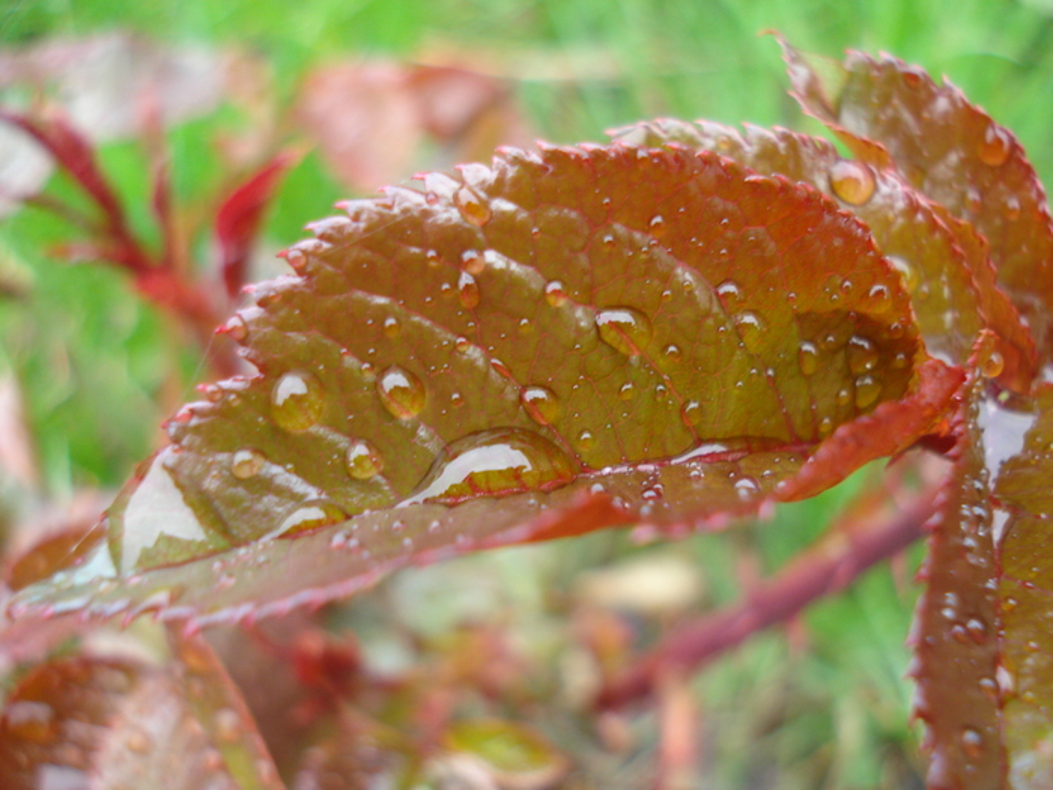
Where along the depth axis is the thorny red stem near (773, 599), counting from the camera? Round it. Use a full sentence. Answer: The depth of the thorny red stem near (773, 599) is 7 centimetres.
